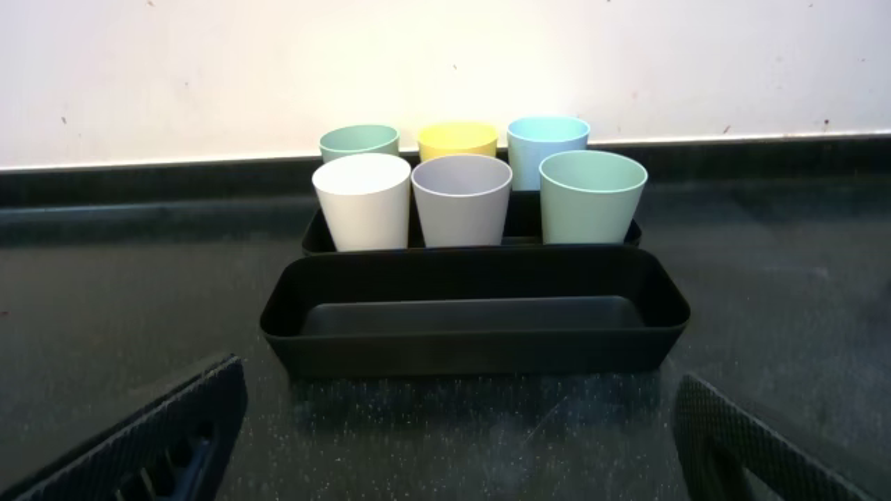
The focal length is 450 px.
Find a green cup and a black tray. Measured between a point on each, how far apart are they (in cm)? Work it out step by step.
Green cup: at (579, 171), depth ≈ 35.6 cm
Black tray: at (564, 308), depth ≈ 32.9 cm
Difference across the image ≈ 10.6 cm
Depth difference = 35.6 − 32.9 = 2.7 cm
Distance = √(difference across the image² + depth difference²) = √(10.6² + 2.7²) = 10.9 cm
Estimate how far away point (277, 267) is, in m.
0.40
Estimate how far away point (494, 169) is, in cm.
35.5
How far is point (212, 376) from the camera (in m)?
0.09
